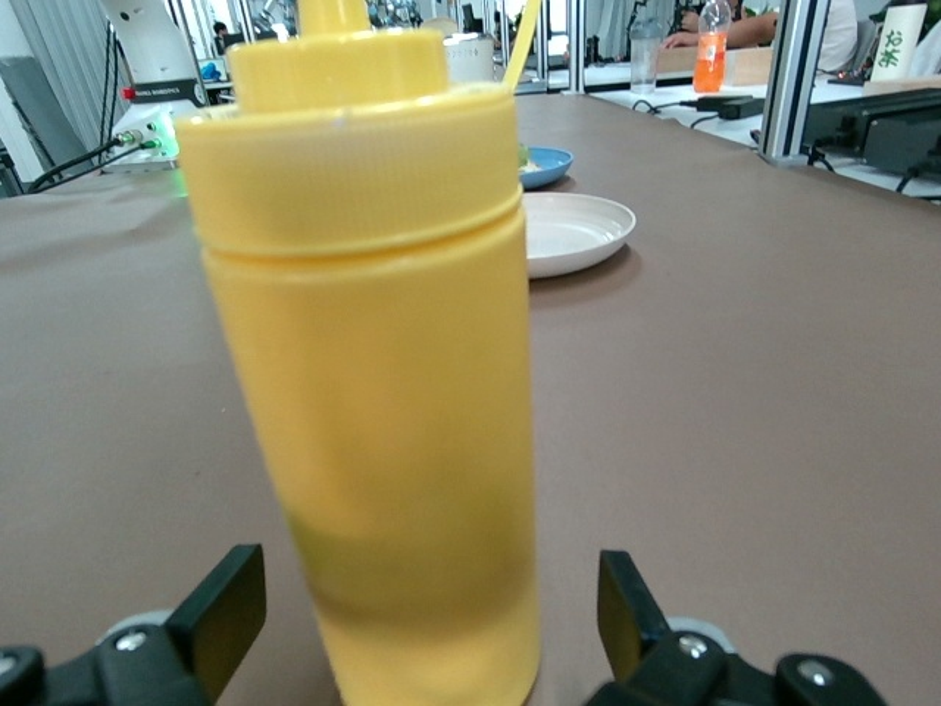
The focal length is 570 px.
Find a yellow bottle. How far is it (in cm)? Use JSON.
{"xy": [355, 191], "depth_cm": 8.2}
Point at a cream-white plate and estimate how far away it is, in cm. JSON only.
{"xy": [577, 231], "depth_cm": 52.9}
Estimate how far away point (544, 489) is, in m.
0.243
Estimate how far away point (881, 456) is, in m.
0.243
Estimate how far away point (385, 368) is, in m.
0.094
